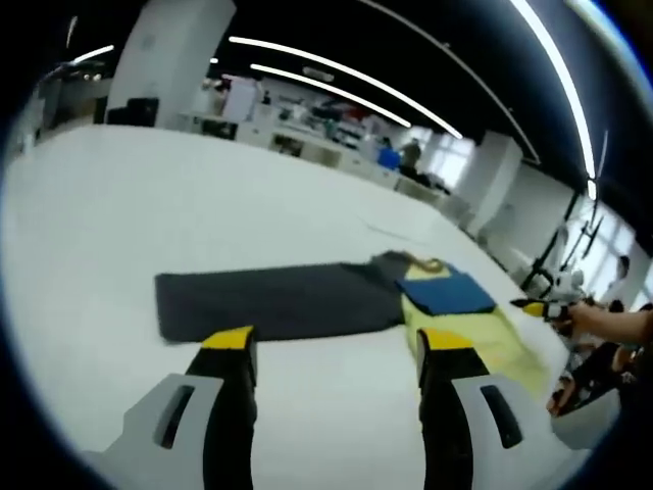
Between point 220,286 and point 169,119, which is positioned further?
point 169,119

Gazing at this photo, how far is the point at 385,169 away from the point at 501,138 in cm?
321.6

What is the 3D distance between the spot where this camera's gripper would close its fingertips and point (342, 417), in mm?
104

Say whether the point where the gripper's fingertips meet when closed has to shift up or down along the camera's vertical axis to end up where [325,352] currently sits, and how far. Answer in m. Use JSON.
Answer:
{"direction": "down", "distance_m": 0.064}

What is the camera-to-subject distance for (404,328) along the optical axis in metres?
0.273

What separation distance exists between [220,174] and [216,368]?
21.41 inches

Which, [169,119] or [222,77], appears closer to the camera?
[169,119]

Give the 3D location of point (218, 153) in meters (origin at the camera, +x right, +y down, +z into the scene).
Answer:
(-0.409, -0.304, 0.639)

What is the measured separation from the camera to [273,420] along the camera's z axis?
121 mm

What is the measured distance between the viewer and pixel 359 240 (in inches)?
18.01

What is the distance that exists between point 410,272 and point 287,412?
349 mm

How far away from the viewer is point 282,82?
473.9 centimetres

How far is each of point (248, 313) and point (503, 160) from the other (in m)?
4.762

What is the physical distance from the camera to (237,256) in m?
0.270

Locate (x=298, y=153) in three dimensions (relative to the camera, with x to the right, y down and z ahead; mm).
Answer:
(-810, -1890, 4432)

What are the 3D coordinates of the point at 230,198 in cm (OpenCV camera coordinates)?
(-21.4, -8.5, 39.8)

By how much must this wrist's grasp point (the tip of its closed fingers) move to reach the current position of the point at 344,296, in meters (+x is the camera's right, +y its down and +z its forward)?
(0.014, 0.025, 0.161)

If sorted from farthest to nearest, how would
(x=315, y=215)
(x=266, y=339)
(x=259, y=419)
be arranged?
(x=315, y=215)
(x=266, y=339)
(x=259, y=419)

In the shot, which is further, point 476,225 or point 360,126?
point 360,126

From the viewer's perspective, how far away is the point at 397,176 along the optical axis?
2.499 m

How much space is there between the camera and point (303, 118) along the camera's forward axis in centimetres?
513.8

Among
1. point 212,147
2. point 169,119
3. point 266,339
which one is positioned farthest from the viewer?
point 169,119

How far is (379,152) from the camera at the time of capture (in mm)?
2739

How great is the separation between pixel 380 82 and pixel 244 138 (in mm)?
3844

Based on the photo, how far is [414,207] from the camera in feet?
3.368

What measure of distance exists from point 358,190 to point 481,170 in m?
4.220

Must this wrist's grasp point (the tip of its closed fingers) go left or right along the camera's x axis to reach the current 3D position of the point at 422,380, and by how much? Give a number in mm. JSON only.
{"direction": "right", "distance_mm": 42}
